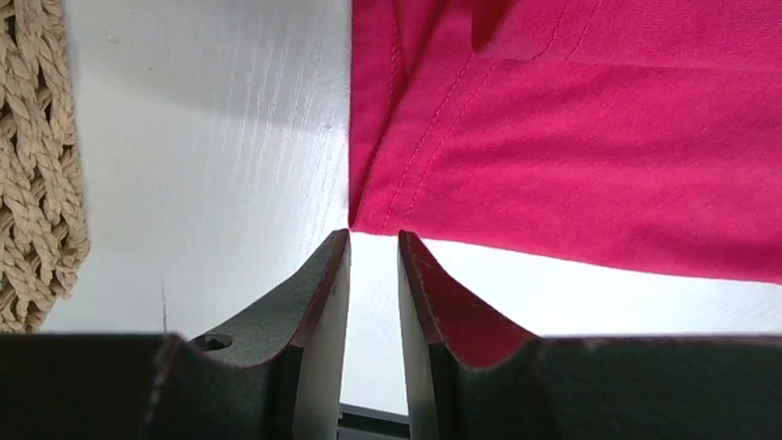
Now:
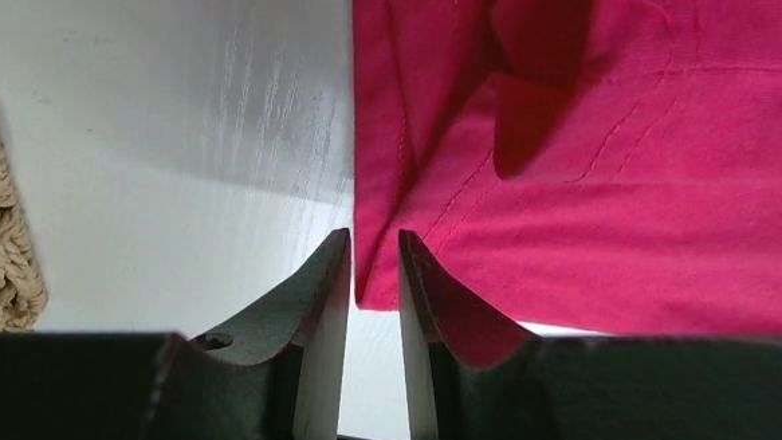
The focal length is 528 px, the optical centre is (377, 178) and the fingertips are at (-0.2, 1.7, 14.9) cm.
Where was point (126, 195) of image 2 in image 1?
[175, 136]
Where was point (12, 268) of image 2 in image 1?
[67, 206]
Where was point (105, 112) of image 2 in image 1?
[166, 50]
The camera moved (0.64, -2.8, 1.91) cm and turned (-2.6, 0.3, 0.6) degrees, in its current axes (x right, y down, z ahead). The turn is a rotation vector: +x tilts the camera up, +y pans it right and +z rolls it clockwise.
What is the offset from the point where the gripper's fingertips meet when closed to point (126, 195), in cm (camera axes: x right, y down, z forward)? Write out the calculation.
In image 1: (175, 136)
Lens distortion: small
Without the rotation = (175, 136) rotated by (2.6, -0.3, -0.6) degrees = (170, 114)
Disparity in y = 114 − 195 = -81 px
Pixels from centre = 114 − 178 = -64 px
Depth = (focal length × move down − pixels from centre × move ahead) ÷ disparity = (528 × (-2.8) − (-64) × 1.91) ÷ (-81) = (-1478.4 − (-122.24)) ÷ (-81) = -1356.16 ÷ (-81) = 16.7 cm
Right of the camera = (x − centre x) × depth ÷ focal length = (126 − 377) × 16.7 ÷ 528 = -7.9 cm
Down from the camera = (y − centre y) × depth ÷ focal length = (195 − 178) × 16.7 ÷ 528 = 0.5 cm
From the fingertips = (right, down, depth) − fingertips = (-7.9, 0.5, 16.7) − (-0.2, 1.7, 14.9) = (-7.7, -1.2, 1.8) cm
Would the fingertips close on that exact spot? no
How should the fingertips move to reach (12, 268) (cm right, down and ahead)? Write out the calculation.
In image 1: (67, 206)
Lens distortion: small
Without the rotation = (67, 206) rotated by (2.6, -0.3, -0.6) degrees = (64, 185)
Disparity in y = 185 − 268 = -83 px
Pixels from centre = 185 − 178 = 7 px
Depth = (focal length × move down − pixels from centre × move ahead) ÷ disparity = (528 × (-2.8) − 7 × 1.91) ÷ (-83) = (-1478.4 − 13.37) ÷ (-83) = -1491.77 ÷ (-83) = 18.0 cm
Right of the camera ≈ -12.6 cm
Down from the camera ≈ 3.1 cm
From the fingertips = (right, down, depth) − fingertips = (-12.6, 3.1, 18.0) − (-0.2, 1.7, 14.9) = (-12.4, 1.4, 3.1) cm
Would the fingertips close on that exact spot? no
